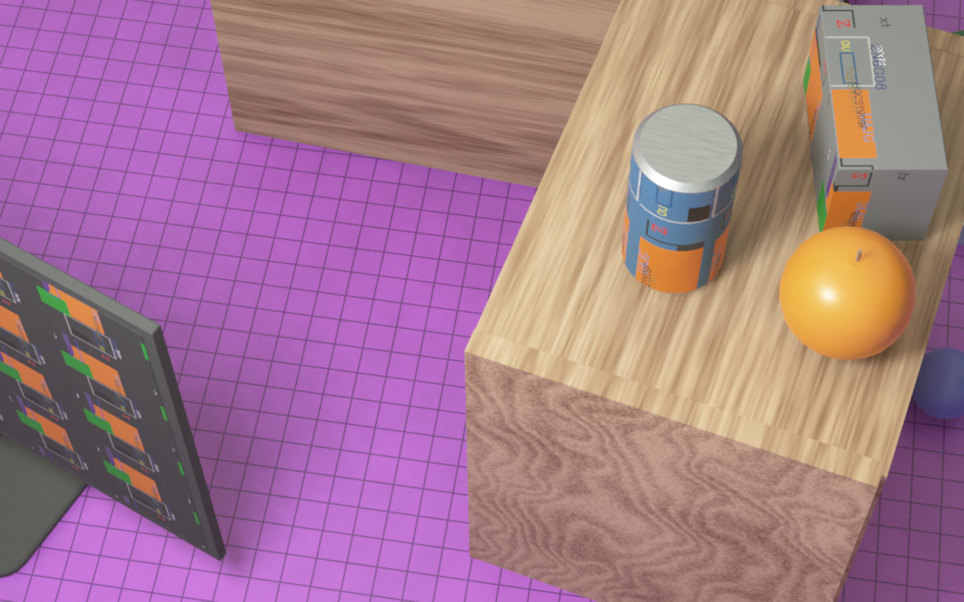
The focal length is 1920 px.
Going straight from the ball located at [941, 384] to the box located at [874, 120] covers 1.2 ft.
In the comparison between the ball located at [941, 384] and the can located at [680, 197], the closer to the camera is the can.
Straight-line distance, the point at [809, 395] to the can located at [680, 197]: 0.5 ft.
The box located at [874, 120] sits 3.9 ft from the camera.
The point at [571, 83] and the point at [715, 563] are 1.4 ft apart.
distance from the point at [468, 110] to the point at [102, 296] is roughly 1.7 ft
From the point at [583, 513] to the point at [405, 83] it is 1.4 ft.
